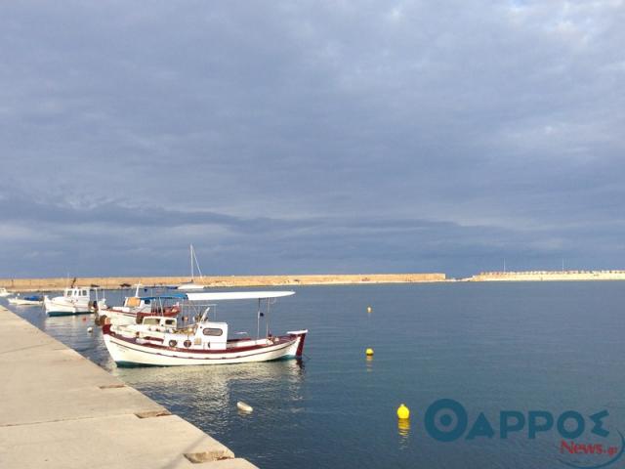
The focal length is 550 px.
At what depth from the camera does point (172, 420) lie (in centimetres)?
1748

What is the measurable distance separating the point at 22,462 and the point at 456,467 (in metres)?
13.7

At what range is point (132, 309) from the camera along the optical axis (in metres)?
68.3

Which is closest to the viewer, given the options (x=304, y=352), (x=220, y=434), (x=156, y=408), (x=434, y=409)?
(x=156, y=408)

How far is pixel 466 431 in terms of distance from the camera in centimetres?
2355

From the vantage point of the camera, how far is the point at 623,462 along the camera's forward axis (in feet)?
66.3

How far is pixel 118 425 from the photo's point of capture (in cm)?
1677

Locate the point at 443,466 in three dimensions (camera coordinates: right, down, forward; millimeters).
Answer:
(4624, 8165, 19438)

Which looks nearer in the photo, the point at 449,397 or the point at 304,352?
the point at 449,397

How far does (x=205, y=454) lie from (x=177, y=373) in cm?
2424

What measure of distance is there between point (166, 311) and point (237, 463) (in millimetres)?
52049

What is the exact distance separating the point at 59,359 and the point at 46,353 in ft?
11.2

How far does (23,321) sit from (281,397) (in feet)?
136

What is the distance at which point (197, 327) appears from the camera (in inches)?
1542

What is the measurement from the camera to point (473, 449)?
21.2 meters

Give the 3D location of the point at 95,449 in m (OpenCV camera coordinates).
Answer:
(-5.66, 5.61, 14.38)

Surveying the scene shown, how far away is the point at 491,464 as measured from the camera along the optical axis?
19672 mm

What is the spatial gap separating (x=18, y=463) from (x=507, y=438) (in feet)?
58.9

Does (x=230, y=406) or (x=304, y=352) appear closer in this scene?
(x=230, y=406)

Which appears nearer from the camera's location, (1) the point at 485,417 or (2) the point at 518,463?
(2) the point at 518,463

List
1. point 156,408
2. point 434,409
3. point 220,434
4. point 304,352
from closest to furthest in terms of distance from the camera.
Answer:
point 156,408
point 220,434
point 434,409
point 304,352

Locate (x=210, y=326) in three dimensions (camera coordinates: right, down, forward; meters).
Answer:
(-7.24, 6.55, 39.19)

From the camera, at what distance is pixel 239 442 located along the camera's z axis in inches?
855
